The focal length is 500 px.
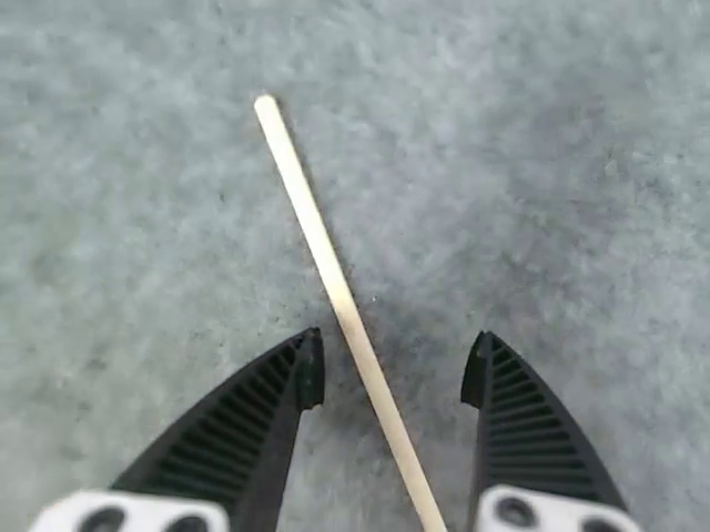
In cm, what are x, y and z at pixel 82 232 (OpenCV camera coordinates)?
(-8.2, -1.0, 14.6)

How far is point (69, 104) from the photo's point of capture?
0.145 meters

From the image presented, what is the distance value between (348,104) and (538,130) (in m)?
0.064

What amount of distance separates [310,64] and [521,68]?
0.229ft

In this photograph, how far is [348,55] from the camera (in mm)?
158

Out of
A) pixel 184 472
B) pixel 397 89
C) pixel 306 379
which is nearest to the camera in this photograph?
pixel 184 472

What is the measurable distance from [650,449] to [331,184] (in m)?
0.143

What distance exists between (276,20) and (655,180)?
0.450 feet

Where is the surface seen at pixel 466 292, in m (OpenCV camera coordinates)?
(0.033, 0.008, 0.163)

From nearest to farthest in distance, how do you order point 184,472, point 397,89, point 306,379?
point 184,472, point 306,379, point 397,89

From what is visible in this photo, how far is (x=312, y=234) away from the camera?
152 millimetres

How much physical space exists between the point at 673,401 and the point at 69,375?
0.647 ft

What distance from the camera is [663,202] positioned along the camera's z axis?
17.5cm

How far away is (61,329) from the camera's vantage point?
145 mm

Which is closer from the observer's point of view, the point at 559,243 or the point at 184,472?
the point at 184,472

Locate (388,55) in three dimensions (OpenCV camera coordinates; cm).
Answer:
(0.8, -6.7, 15.9)

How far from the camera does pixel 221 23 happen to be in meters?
0.153

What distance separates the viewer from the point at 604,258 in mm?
171

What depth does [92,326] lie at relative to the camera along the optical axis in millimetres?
146

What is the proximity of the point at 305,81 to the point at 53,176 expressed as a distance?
3.09 inches

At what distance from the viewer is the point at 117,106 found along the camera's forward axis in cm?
14.7

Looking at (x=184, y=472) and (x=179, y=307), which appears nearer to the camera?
(x=184, y=472)

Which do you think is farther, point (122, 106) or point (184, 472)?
point (122, 106)
